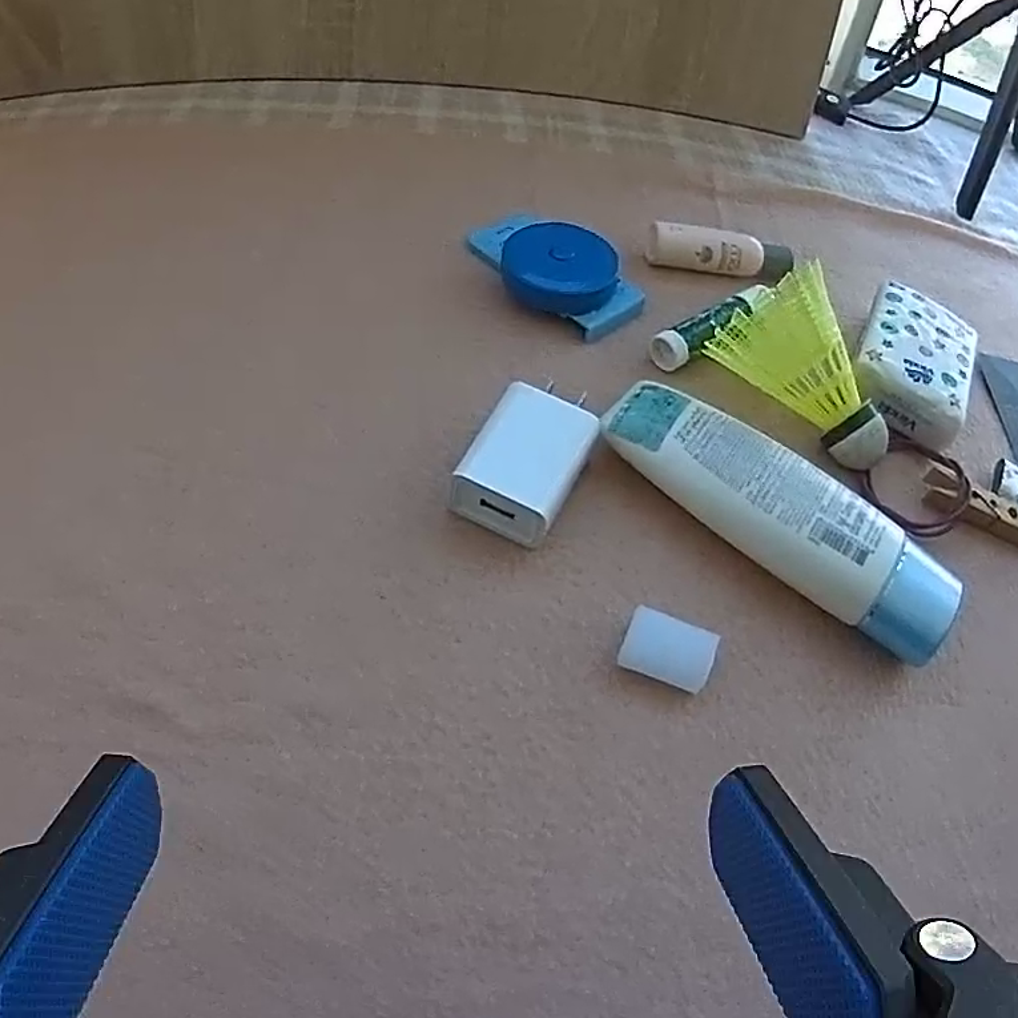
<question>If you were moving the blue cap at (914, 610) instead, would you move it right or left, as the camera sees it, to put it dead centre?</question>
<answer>left</answer>
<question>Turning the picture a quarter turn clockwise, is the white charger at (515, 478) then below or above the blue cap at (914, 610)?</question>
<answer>above</answer>
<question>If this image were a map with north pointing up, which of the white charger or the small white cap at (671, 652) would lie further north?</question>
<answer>the white charger</answer>
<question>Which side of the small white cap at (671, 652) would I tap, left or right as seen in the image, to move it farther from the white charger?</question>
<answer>left</answer>
